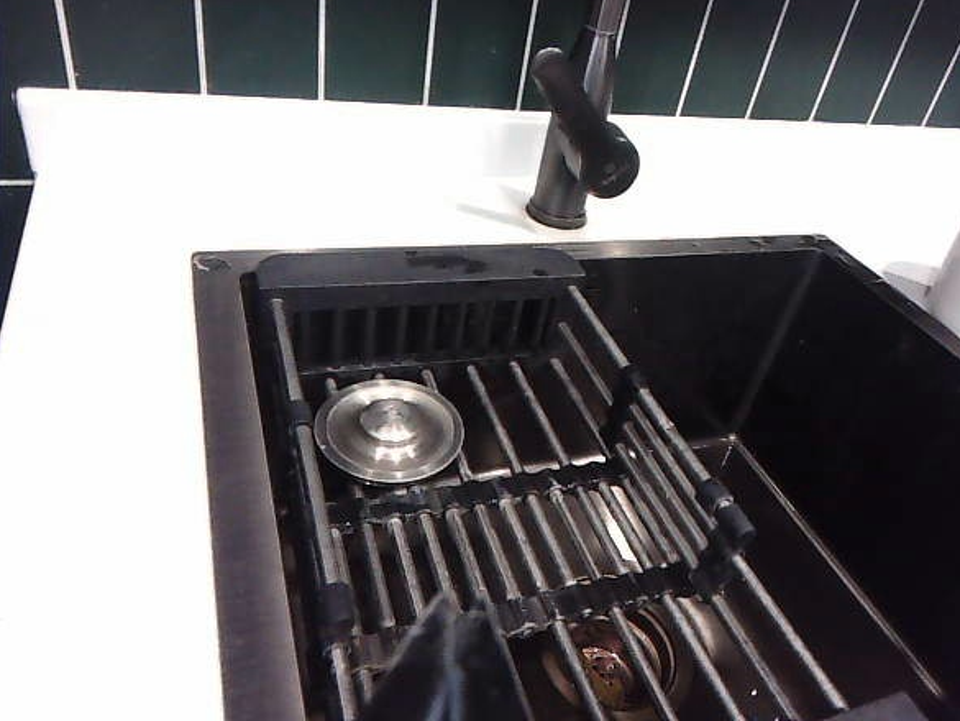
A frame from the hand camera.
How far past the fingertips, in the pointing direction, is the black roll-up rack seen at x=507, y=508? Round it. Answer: 10 inches
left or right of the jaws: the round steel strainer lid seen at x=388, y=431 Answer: left
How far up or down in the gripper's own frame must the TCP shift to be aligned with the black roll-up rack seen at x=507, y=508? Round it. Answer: down 8 inches
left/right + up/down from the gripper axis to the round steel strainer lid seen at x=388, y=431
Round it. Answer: left 3 inches; down 7 inches
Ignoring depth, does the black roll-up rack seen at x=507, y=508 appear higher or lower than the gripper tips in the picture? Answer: higher
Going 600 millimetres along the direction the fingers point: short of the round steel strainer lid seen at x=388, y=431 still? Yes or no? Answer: no
